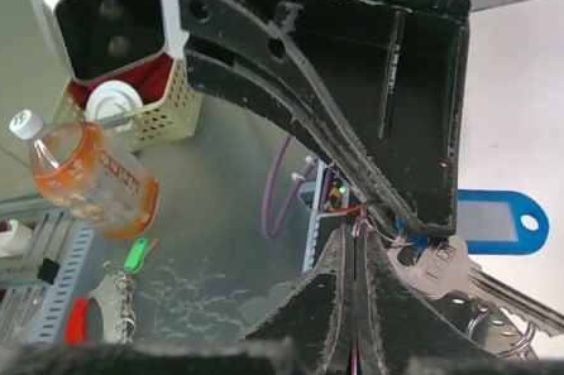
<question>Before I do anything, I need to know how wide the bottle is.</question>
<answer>0.099 metres.</answer>
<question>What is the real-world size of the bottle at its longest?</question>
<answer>0.200 metres.</answer>
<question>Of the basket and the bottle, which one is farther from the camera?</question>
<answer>The basket.</answer>
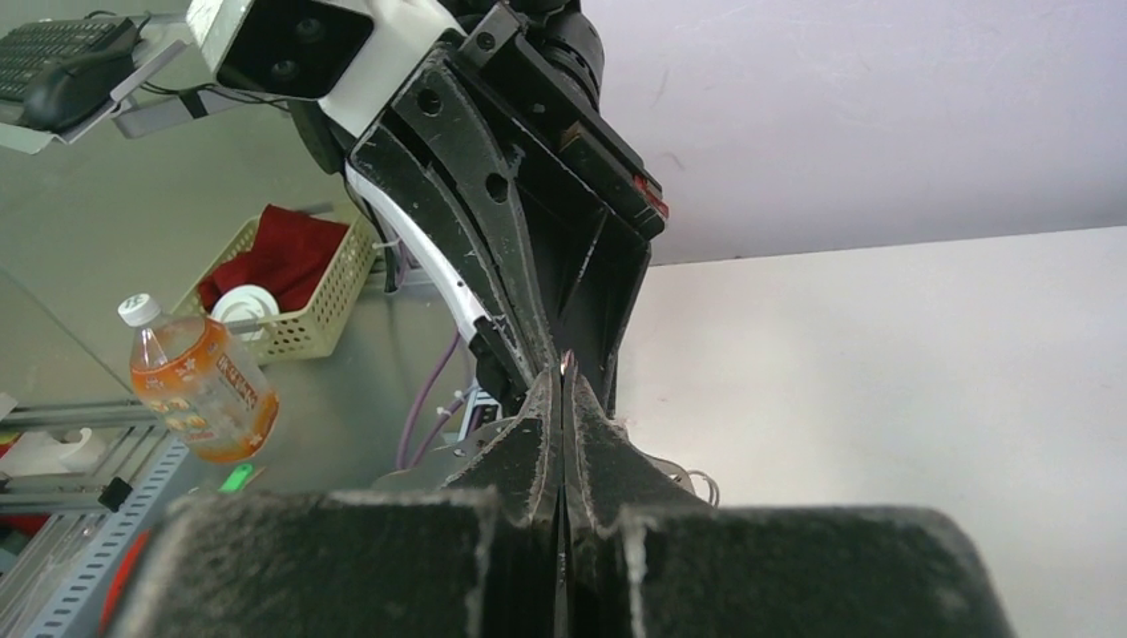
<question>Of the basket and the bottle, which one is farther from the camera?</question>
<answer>The basket.</answer>
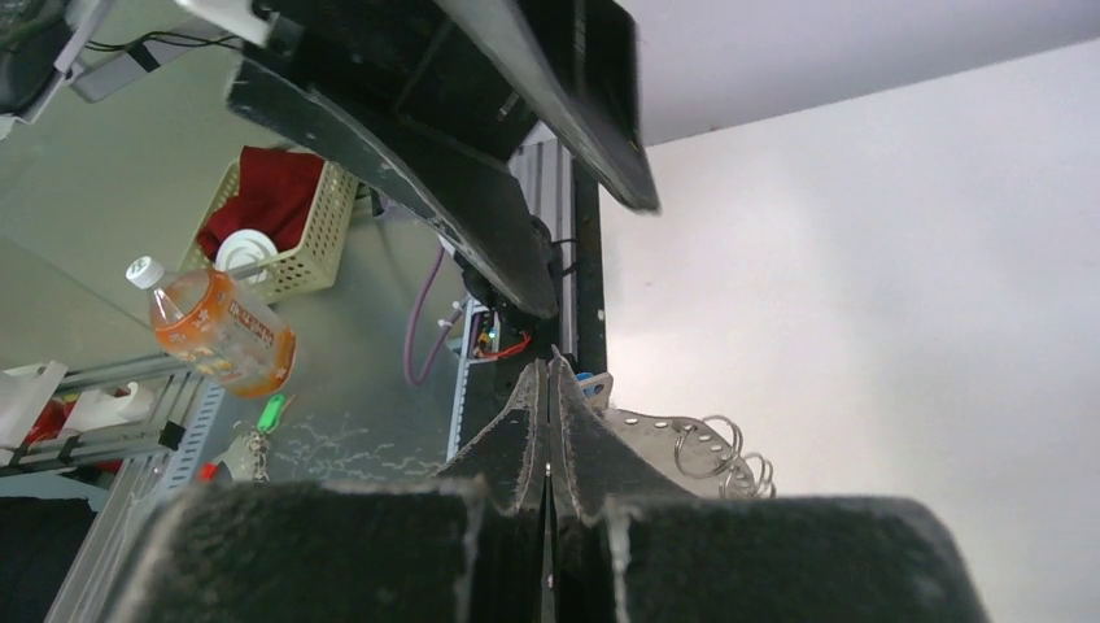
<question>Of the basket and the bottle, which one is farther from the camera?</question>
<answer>The basket.</answer>
